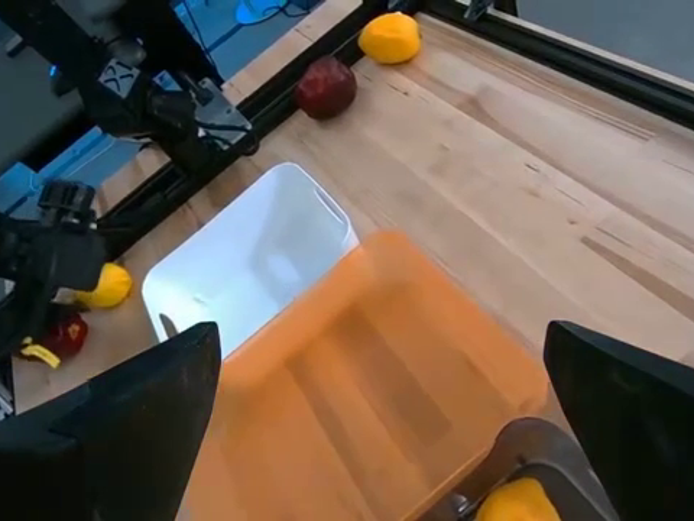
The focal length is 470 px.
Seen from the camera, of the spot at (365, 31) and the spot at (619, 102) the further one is the spot at (365, 31).
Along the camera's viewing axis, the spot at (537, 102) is 19.0 inches out.
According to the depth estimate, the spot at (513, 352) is 14.3 inches from the camera.
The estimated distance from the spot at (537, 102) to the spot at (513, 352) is 10.7 inches.
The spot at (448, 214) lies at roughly 17.9 inches from the camera.
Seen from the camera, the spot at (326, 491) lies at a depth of 14.5 inches.
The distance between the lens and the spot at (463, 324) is 15.3 inches.
